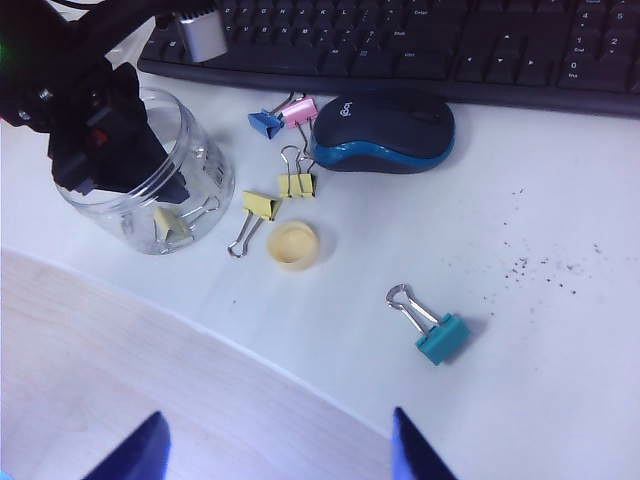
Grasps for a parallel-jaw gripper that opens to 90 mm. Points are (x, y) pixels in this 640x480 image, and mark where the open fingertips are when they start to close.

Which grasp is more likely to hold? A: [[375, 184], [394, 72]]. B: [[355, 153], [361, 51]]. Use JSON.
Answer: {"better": "A", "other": "finger_hits_object"}

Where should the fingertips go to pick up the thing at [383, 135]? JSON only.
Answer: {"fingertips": [[369, 179], [385, 79]]}

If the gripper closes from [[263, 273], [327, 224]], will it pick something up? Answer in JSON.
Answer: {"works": true}

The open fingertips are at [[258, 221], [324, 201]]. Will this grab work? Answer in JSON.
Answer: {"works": false, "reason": "misses"}

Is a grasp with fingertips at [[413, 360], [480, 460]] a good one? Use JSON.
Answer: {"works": false, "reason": "slips"}

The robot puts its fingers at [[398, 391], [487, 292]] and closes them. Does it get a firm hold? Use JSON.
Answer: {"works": true}

